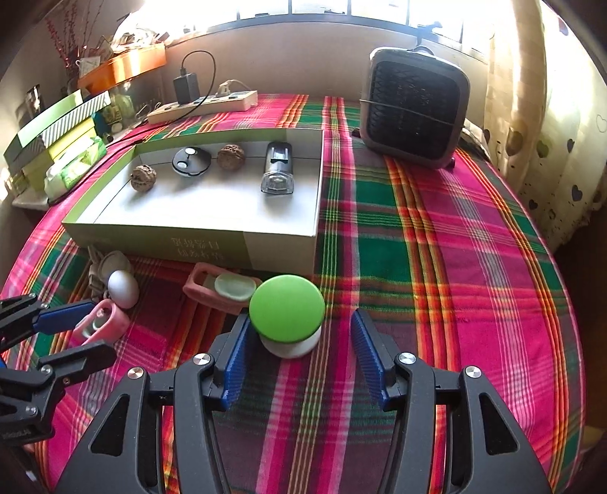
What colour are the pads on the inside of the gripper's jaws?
The pads are blue.
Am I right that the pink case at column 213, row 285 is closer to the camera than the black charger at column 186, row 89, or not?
Yes
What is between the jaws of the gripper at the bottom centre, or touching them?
A green-topped round object
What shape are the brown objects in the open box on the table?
They are roughly round, like walnuts.
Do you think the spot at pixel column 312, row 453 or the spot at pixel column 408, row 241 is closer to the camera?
spot at pixel column 312, row 453
